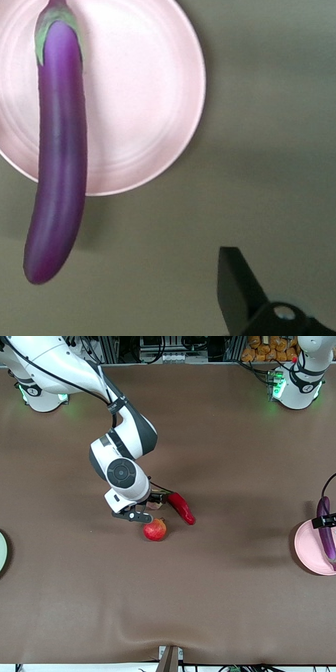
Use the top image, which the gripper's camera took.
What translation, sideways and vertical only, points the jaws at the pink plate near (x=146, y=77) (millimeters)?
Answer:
Right 25 mm, up 85 mm.
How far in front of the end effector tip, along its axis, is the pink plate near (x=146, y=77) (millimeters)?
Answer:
About 177 mm.
